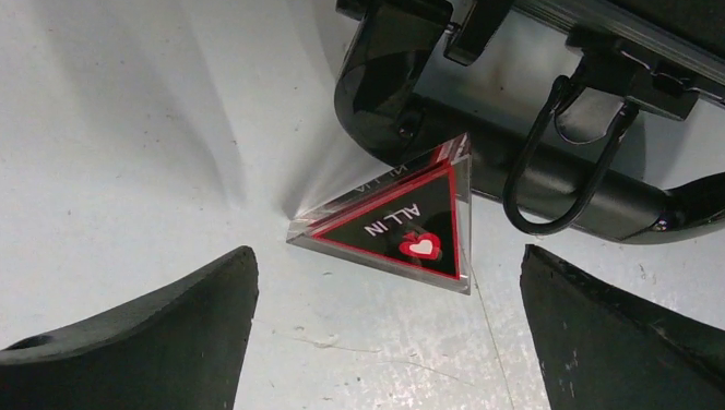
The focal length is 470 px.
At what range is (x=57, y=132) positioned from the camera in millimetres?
149

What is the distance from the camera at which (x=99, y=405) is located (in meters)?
0.071

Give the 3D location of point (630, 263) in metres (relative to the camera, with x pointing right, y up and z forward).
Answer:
(0.109, -0.024, 0.185)

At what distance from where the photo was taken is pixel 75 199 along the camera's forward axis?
0.518 feet

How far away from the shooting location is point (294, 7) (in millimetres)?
139

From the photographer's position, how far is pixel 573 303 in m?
0.105

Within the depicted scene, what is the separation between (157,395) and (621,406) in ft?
0.279

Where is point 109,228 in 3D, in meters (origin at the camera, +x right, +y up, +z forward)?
(-0.085, -0.008, 0.163)

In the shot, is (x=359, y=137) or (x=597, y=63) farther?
(x=359, y=137)

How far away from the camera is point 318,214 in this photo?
0.158 m

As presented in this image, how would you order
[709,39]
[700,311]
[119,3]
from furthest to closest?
1. [700,311]
2. [119,3]
3. [709,39]

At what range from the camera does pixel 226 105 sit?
149 mm

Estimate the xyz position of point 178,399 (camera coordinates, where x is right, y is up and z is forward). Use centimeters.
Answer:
(-3.7, -3.9, 9.6)

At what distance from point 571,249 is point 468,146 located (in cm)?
7.9

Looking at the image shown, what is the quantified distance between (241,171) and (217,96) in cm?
2.5

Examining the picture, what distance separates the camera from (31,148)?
150 millimetres

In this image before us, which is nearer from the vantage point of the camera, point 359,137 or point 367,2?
point 367,2

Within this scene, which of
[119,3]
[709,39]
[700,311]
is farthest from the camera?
[700,311]

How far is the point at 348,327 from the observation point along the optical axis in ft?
0.611

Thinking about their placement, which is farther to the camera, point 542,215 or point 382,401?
point 382,401

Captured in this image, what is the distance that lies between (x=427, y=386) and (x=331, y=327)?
0.053 metres

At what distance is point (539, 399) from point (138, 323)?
18.5cm

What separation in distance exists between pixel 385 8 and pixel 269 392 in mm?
158
